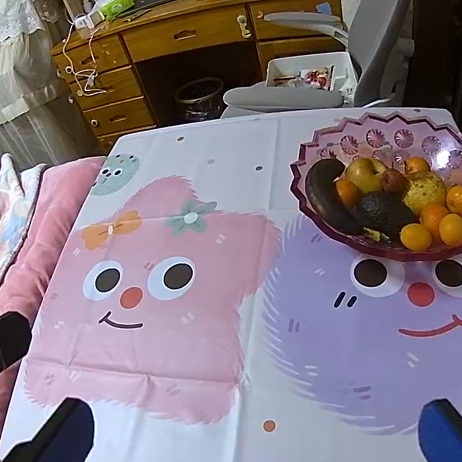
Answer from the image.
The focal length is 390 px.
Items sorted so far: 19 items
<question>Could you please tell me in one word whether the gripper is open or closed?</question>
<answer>Open</answer>
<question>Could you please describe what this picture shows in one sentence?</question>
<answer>A table with a cartoon-character tablecloth holds a pinkish-purple bowl of fruit, with a wooden desk and a grey chair in the background.</answer>
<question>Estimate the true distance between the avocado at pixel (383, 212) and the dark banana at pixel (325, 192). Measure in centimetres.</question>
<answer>7.1</answer>
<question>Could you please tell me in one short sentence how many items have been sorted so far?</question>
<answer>So far, 19 items have been sorted.</answer>
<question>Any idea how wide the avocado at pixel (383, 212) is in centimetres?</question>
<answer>5.8</answer>
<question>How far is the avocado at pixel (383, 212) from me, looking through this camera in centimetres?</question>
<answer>42.0</answer>
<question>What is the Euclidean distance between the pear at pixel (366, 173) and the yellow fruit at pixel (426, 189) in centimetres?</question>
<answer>7.8</answer>
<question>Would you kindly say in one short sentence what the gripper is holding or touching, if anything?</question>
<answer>The gripper is not holding anything.</answer>
